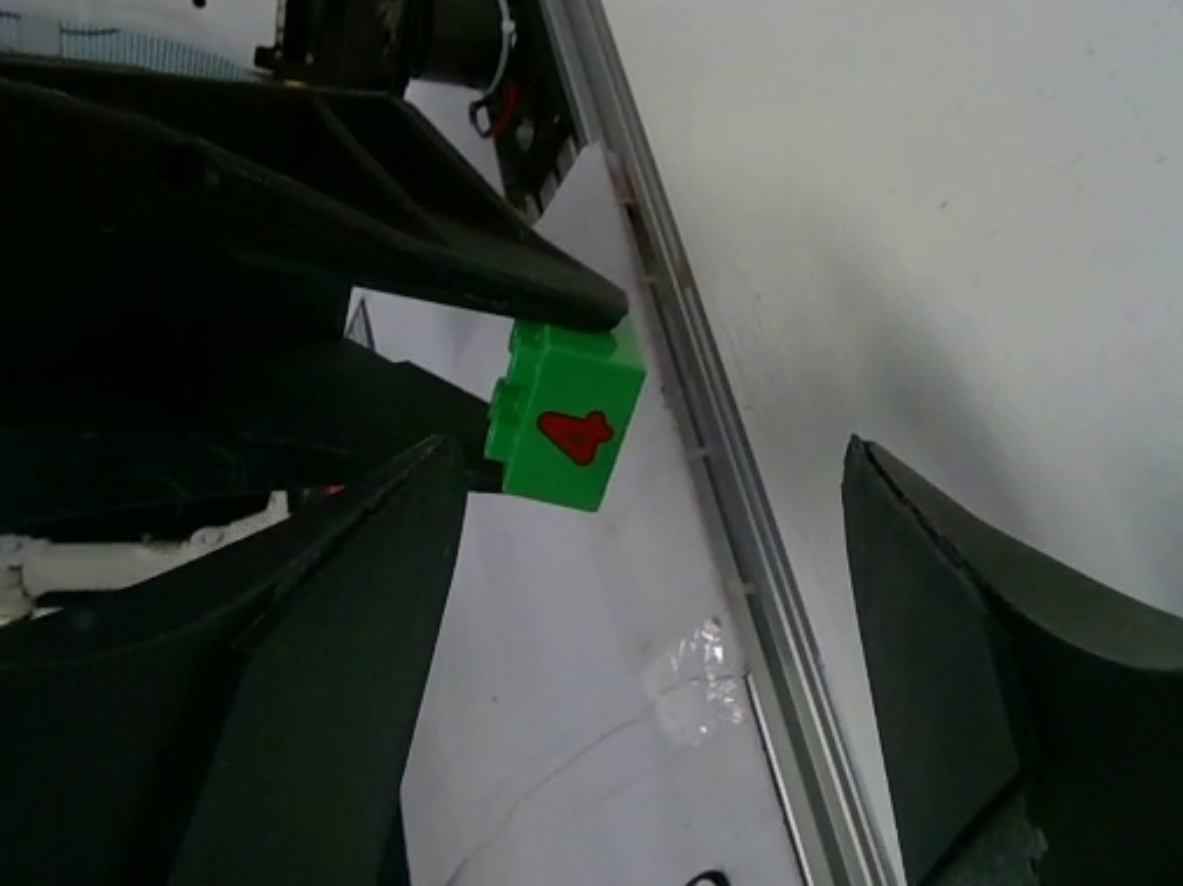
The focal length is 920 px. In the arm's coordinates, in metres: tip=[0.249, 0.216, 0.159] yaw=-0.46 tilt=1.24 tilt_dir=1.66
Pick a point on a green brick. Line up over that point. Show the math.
Green brick: pixel (569, 389)
Spot straight below the gripper: (1156, 442)
Offset right in the picture ≈ -0.022 m
Offset up in the picture ≈ 0.011 m
Picture right, in the arm's axes = (cos(yaw), sin(yaw)) = (cos(-0.46), sin(-0.46)) = (0.896, -0.444)
Picture up, in the arm's axes = (-sin(yaw), cos(yaw)) = (0.444, 0.896)
Move = offset right × picture right + offset up × picture up = -0.022 × (0.896, -0.444) + 0.011 × (0.444, 0.896) = (-0.015, 0.020) m
Target = tip + move = (0.249, 0.216) + (-0.015, 0.020) = (0.234, 0.236) m
Distance to move = √((-0.015)² + 0.020²) = 0.025 m
Lined up before the move (within 0.02 m)? 0.025 ≥ 0.02, so no
